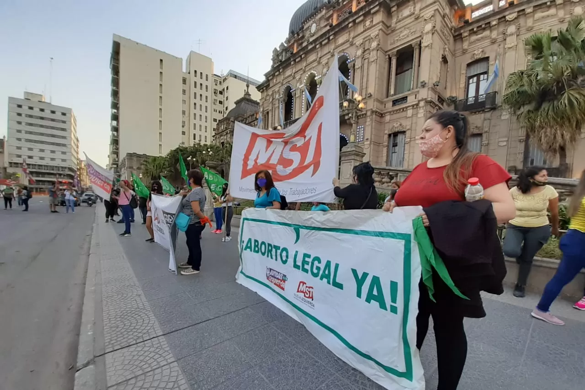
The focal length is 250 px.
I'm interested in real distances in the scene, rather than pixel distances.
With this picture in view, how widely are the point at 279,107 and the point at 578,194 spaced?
69.0 ft

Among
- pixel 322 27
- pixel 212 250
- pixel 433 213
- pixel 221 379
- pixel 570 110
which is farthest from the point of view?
pixel 322 27

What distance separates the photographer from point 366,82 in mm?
15508

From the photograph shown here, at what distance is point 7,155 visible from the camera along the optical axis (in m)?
76.7

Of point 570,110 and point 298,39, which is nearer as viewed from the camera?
point 570,110

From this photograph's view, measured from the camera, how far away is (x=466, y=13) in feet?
51.2

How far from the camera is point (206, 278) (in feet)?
13.3

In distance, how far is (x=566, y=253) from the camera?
2641mm

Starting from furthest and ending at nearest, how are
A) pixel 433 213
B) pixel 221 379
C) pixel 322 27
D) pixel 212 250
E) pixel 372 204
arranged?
pixel 322 27 → pixel 212 250 → pixel 372 204 → pixel 221 379 → pixel 433 213

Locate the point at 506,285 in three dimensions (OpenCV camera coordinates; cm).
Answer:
(327, 138, 375)

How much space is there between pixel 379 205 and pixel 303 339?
5867 millimetres

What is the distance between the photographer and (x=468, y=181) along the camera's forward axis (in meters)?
1.31

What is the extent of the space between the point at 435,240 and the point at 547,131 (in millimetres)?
12191

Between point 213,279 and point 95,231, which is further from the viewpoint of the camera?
point 95,231

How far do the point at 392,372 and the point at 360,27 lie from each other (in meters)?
18.9

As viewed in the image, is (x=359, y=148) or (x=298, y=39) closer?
(x=359, y=148)

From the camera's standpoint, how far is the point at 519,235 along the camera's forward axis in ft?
11.3

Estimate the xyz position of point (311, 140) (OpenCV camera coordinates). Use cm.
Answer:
(25, -74, 334)

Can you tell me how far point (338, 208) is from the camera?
8109mm

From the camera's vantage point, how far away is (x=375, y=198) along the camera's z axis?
353 centimetres

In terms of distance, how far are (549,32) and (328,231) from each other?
1423cm

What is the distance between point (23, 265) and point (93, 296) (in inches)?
117

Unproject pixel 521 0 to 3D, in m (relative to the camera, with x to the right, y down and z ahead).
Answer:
(12.22, -10.38, 13.09)
